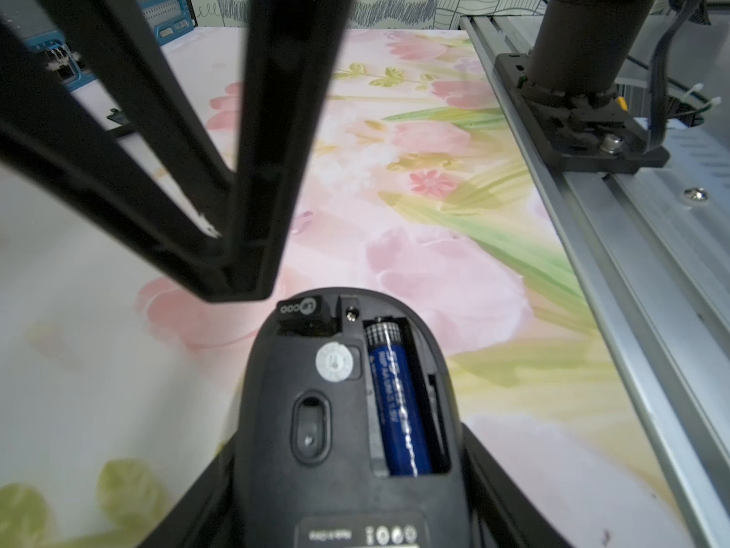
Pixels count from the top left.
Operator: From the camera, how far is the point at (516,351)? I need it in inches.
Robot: Around 4.9 inches.
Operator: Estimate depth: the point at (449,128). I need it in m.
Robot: Estimated at 0.242 meters.
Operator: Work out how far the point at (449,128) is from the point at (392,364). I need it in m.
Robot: roughly 0.215 meters
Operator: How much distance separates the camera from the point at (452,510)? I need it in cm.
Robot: It's about 6.5 centimeters away.
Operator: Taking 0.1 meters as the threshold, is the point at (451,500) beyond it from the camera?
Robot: no
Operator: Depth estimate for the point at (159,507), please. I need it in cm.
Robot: It's roughly 8.7 centimeters from the lens.
